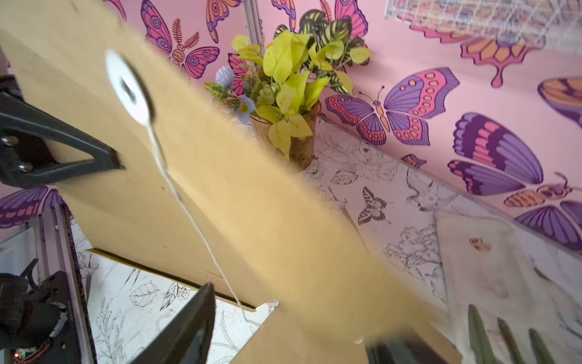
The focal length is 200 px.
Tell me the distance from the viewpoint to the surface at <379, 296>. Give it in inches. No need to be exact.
roughly 3 inches
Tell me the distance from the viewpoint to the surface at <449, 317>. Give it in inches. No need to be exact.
roughly 13 inches
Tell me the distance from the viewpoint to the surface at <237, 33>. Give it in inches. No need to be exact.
roughly 26 inches
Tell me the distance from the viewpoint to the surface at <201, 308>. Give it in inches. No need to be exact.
roughly 3 inches
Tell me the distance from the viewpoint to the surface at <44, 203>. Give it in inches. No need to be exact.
roughly 21 inches
